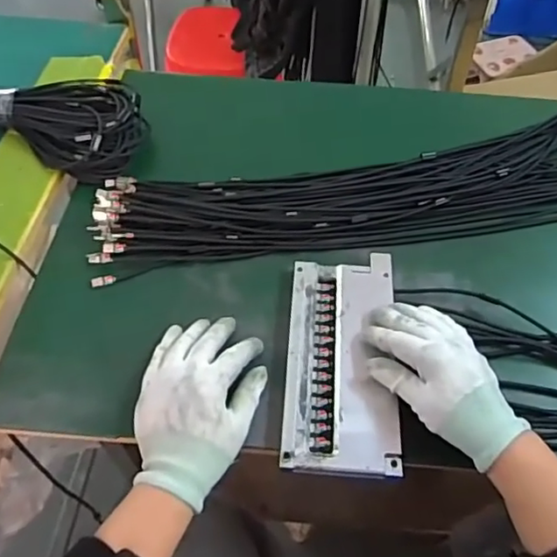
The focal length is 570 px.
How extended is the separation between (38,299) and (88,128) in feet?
0.665

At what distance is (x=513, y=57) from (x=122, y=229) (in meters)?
1.495

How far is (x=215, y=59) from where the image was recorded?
141.0 centimetres

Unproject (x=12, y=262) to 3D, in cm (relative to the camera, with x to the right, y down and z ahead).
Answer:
(-27.1, -1.8, 59.7)

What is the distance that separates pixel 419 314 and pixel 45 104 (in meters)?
0.488

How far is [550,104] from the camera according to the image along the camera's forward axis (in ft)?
2.323

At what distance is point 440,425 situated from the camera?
0.476 meters

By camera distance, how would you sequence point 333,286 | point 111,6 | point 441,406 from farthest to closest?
point 111,6 > point 333,286 > point 441,406

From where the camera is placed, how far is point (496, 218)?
0.640 meters

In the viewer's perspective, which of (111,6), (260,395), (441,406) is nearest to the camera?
(441,406)

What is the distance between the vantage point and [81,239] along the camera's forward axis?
61.0 centimetres

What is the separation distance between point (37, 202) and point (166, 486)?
13.59 inches

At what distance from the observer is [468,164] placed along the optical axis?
2.204 ft

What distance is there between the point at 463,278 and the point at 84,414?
396 millimetres

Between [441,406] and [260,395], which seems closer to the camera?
[441,406]

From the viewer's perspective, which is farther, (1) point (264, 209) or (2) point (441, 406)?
(1) point (264, 209)

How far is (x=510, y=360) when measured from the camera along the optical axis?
55.7 centimetres

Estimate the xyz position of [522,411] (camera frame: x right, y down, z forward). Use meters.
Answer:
(0.220, 0.118, 0.531)

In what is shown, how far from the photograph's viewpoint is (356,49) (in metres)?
1.073

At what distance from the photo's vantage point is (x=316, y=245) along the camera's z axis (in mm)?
623

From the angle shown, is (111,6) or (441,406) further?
(111,6)

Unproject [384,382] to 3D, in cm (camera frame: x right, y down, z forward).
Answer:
(9.1, 8.8, 50.8)

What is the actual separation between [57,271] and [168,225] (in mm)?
120
